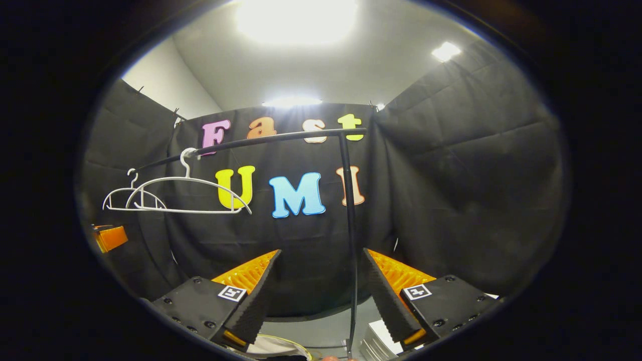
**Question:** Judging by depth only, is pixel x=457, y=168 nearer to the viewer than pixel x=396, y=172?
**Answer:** yes

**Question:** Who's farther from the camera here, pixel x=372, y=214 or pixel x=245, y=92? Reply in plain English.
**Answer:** It would be pixel x=245, y=92.

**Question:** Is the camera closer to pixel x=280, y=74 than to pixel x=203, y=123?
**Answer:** no

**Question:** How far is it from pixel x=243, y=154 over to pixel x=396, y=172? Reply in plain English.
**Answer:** It comes to 109.1cm.

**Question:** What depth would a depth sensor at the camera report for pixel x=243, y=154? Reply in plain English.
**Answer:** It's roughly 105.0cm from the lens.

